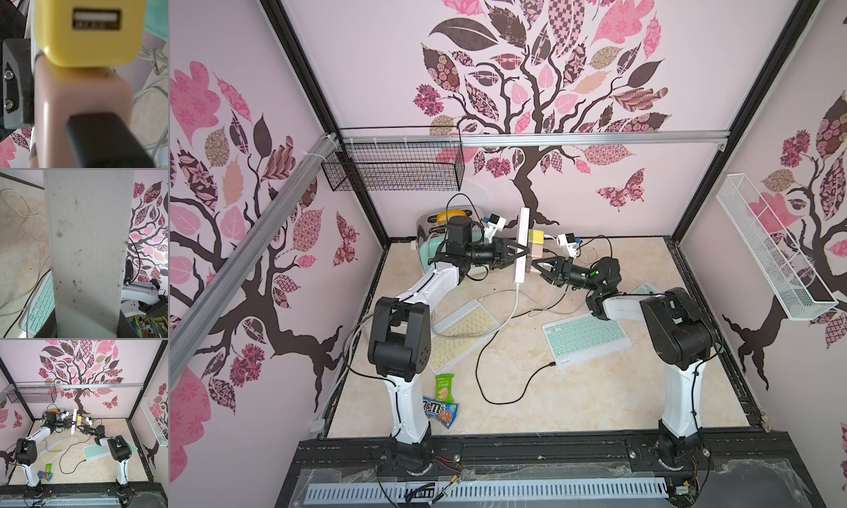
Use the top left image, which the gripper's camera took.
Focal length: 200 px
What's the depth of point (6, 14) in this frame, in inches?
Approx. 8.7 inches
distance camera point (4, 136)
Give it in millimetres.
Approx. 276 millimetres
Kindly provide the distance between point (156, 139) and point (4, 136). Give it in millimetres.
Approx. 340 millimetres
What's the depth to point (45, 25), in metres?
Approx. 0.056 metres
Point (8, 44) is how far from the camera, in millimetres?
Approx. 123 millimetres
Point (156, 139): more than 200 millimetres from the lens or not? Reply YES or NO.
YES
